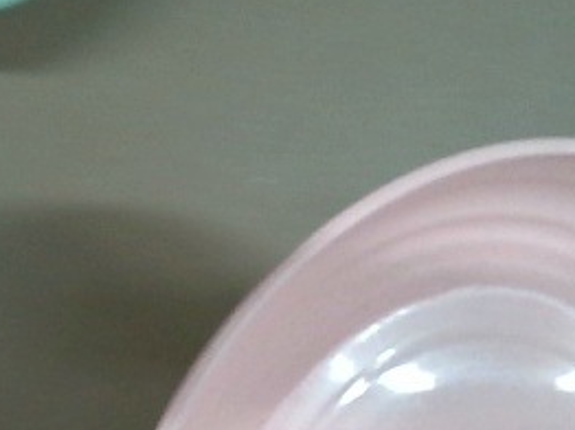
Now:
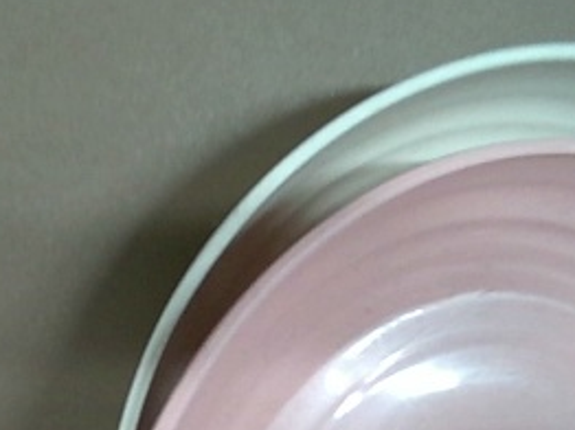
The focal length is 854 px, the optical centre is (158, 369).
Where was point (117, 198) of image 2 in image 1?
hidden
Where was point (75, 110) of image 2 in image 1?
[320, 187]
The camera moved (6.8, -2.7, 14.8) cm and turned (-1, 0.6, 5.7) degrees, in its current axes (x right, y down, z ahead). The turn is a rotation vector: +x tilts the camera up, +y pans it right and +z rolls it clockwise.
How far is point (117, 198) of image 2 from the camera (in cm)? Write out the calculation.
Same point in image 1: hidden, so can't triangulate
Estimated depth ~ 18.2 cm
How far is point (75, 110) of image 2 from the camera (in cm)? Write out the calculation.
Same point in image 1: (320, 187)
Lens distortion: small
Without the rotation = (320, 187) rotated by (1, -0.6, -5.7) degrees = (292, 157)
Disparity in x = 292 - 75 = 217 px
Pixels from centre = 292 - 158 = 134 px
Depth = (focal length * move right - pixels from centre * move ahead) / disparity = (854 * 6.8 - 134 * 14.8) / 217 = (5807.2 - 1983.2) / 217 = 3824 / 217 = 17.6 cm
